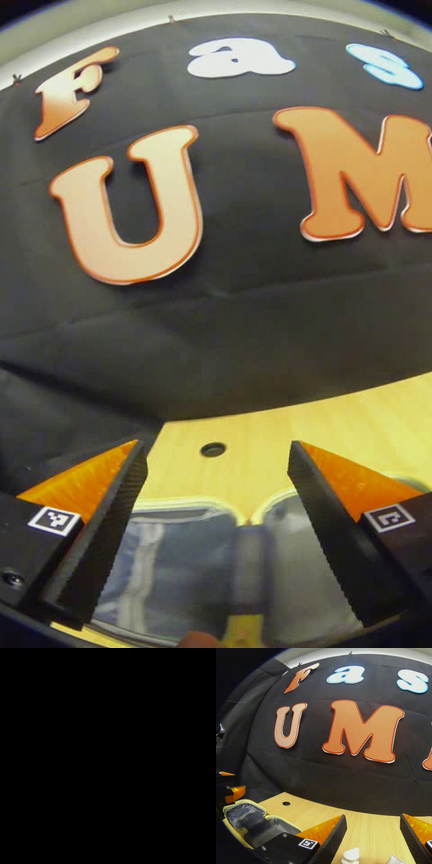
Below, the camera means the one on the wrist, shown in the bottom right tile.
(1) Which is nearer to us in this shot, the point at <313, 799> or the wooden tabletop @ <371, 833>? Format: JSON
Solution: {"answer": "wooden tabletop @ <371, 833>"}
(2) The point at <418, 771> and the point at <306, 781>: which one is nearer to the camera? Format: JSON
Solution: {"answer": "point at <418, 771>"}
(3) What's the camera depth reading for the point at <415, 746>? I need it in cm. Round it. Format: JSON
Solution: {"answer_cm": 39}
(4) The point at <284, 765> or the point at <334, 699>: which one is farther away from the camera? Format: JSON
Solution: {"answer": "point at <284, 765>"}
